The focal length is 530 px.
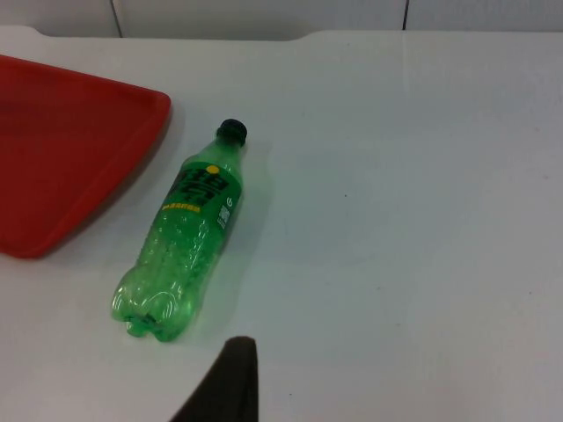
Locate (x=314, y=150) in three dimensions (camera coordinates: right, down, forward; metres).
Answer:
(0.037, -0.082, 0.576)

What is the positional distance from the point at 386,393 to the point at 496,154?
0.966 feet

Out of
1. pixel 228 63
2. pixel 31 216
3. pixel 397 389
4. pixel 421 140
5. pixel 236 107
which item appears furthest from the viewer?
pixel 228 63

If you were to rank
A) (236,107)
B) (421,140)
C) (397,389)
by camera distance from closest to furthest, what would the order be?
(397,389) → (421,140) → (236,107)

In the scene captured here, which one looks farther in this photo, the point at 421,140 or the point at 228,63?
the point at 228,63

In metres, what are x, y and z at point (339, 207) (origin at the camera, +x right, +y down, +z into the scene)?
(0.057, -0.018, 0.519)

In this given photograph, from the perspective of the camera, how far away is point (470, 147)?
1.864 feet

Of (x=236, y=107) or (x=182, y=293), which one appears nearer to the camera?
(x=182, y=293)

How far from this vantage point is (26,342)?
43.9 cm

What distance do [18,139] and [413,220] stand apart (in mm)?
437

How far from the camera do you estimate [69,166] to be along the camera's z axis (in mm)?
568

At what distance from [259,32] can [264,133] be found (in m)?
0.219

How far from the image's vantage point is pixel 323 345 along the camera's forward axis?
1.392ft

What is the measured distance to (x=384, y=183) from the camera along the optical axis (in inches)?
21.21

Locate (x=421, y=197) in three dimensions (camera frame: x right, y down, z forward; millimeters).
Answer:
(138, -28, 524)

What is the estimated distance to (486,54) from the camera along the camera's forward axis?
0.679 metres

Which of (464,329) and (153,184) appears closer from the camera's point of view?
(464,329)

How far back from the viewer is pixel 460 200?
51.9 cm

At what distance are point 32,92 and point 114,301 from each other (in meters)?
0.373

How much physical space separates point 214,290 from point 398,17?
1.530ft

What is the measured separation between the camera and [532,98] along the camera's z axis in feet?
2.024

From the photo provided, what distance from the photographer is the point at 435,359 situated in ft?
1.354

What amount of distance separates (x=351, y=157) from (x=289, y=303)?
19.2 cm
